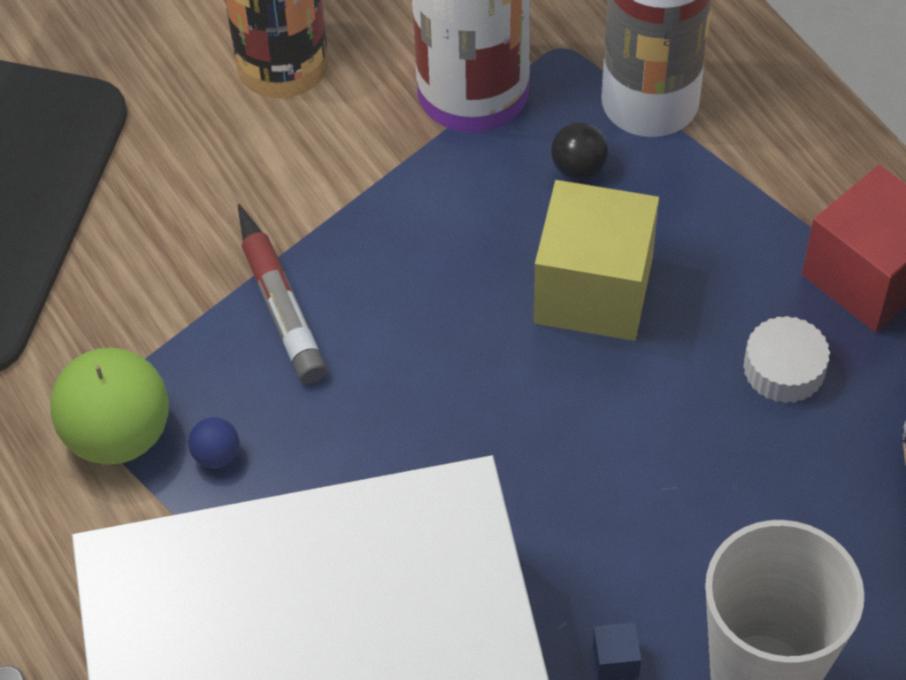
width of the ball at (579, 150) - 3.3cm
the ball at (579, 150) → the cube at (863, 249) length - 17.9cm
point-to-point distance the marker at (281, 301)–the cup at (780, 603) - 33.2cm
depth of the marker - 116.7cm
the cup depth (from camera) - 103.5cm
